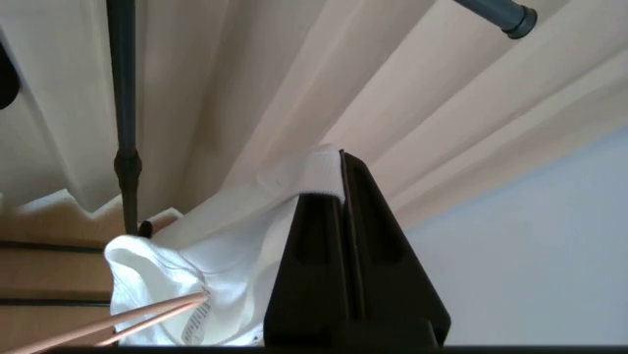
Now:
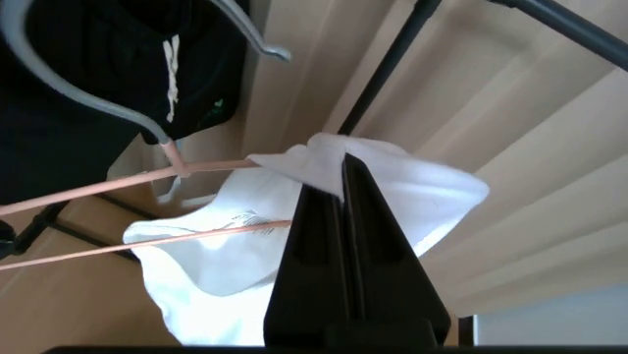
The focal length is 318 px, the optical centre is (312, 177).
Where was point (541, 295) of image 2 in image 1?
[428, 213]
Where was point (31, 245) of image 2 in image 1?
out of view
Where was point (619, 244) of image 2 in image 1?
[483, 158]
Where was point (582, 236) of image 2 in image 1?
[453, 157]
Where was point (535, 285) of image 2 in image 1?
[423, 205]
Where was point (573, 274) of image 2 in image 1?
[451, 190]
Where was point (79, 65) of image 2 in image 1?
out of view
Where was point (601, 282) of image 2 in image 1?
[473, 192]
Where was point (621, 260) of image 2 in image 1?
[486, 170]
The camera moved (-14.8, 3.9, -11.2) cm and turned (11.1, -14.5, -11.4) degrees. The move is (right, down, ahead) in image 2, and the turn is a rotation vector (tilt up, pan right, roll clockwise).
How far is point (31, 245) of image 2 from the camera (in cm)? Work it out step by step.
Match in image 1: out of view, so can't triangulate
Estimated depth ≈ 103.1 cm
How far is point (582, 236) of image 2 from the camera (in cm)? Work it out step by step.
Match in image 1: (453, 157)
Lens distortion: small
Without the rotation = (453, 157) rotated by (-11.1, 14.5, 11.4) degrees = (562, 263)
Shift in y = 263 − 236 = 27 px
Pixels from centre = 263 − 177 = 86 px
Depth = (focal length × move down − pixels from centre × move ahead) ÷ shift = (318 × 3.9 − 86 × (-11.2)) ÷ 27 = (1240.2 − (-963.2)) ÷ 27 = 2203.4 ÷ 27 = 81.6 cm
